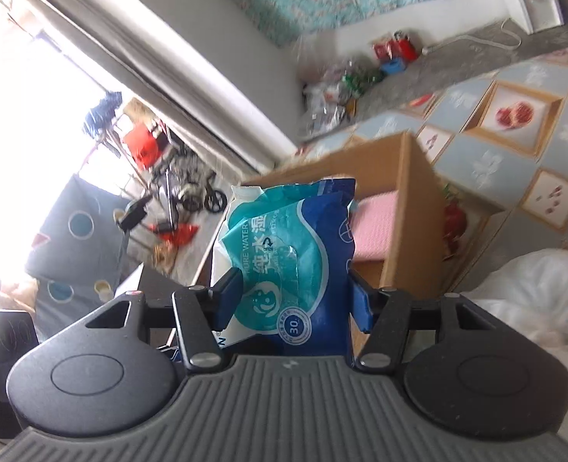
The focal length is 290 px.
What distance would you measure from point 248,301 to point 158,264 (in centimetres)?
228.4

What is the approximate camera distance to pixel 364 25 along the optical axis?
1.320 meters

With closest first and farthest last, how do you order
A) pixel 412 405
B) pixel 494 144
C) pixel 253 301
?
pixel 412 405, pixel 253 301, pixel 494 144

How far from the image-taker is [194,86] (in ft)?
4.562

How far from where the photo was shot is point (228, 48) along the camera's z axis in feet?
4.357

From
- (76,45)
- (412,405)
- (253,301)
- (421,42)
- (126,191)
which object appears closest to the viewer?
(412,405)

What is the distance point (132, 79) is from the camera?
125.2 centimetres

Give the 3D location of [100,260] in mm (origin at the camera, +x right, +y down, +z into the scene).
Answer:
(-1476, 263, 2002)

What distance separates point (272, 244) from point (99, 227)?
2407 millimetres

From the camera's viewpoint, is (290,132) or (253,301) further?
(290,132)

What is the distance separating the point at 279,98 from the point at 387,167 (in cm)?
143.2

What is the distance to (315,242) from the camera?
125 mm

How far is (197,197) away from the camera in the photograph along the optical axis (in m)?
2.183

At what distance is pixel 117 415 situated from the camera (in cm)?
4.1

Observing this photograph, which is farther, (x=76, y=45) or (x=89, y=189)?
(x=89, y=189)

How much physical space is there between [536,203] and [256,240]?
31.9cm

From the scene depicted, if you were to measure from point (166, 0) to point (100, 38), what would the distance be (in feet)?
1.325

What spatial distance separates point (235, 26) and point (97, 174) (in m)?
1.679

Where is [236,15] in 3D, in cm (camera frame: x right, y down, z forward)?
(-30.3, -129.5, 138.5)

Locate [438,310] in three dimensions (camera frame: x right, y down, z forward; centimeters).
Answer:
(4.6, 2.5, 7.7)

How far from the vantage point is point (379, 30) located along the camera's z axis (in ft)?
4.323

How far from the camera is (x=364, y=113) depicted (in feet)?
4.655

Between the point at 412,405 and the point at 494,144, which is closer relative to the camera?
the point at 412,405
